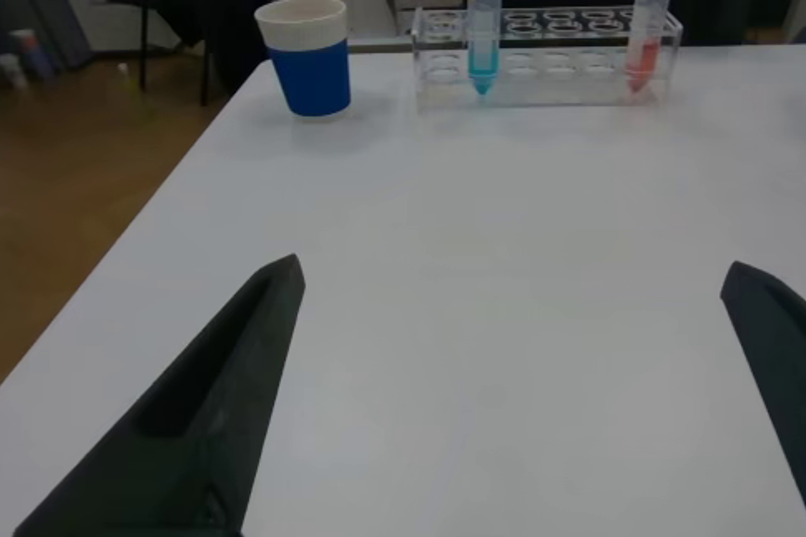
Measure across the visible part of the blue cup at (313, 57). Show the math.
True size ≈ 6.1 cm
Opposite edges: (273, 60), (346, 56)
Size in pixels = √((346 − 273)² + (60 − 56)²) = 73 px
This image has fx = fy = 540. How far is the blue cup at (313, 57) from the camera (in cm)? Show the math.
Distance from the camera = focal length × true size ÷ size in pixels = 540 × 6.1 ÷ 73 = 45.1 cm
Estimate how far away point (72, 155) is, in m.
1.979
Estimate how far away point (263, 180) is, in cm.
42.4
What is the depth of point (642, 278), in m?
0.332
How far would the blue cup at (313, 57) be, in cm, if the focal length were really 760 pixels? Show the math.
Distance from the camera = focal length × true size ÷ size in pixels = 760 × 6.1 ÷ 73 = 63.5 cm
